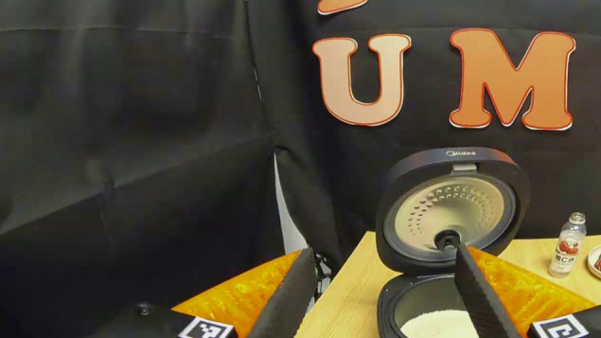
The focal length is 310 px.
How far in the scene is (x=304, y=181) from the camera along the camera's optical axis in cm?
113.5

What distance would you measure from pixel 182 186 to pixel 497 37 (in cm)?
94.4

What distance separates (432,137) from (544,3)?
0.567 metres

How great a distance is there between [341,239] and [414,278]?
0.801m

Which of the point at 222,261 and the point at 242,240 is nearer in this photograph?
the point at 222,261

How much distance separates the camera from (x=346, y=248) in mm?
1233

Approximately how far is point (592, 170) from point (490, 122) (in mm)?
364

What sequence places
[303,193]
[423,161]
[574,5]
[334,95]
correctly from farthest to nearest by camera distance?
[303,193], [334,95], [574,5], [423,161]

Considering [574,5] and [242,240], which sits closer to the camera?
[574,5]

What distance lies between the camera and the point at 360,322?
0.556 meters

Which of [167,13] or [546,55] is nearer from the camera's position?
[546,55]

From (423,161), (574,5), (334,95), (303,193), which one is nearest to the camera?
(423,161)

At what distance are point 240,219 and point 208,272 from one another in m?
0.232

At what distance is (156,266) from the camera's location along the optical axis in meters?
0.648

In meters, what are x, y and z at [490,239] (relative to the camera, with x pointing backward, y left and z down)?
(-0.389, -0.281, 0.136)

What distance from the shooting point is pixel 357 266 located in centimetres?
76.9

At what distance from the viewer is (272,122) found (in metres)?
1.085

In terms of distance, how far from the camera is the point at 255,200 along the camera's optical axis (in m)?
1.031

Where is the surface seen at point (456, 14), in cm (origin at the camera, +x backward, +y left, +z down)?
(-64.0, -40.8, -47.8)

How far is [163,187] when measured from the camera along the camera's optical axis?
692mm

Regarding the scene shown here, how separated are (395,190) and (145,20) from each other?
732 millimetres

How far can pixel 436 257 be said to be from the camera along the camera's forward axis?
0.422m

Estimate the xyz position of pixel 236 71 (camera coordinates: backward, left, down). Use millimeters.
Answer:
(-950, 229, -354)
